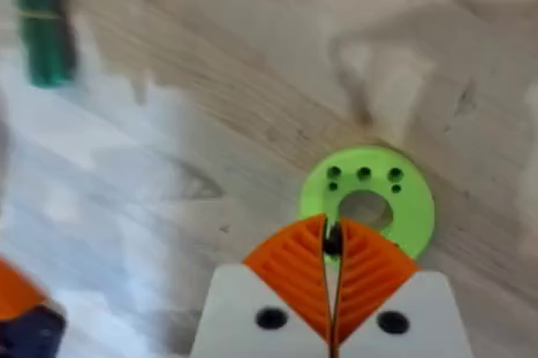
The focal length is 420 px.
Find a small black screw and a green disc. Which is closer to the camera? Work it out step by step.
Small black screw: at (392, 321), depth ≈ 11.3 cm
Green disc: at (366, 167), depth ≈ 27.0 cm
Depths: 11.3 < 27.0
Closer to the camera: small black screw
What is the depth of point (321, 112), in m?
0.276
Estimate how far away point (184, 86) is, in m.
0.288
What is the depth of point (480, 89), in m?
0.253
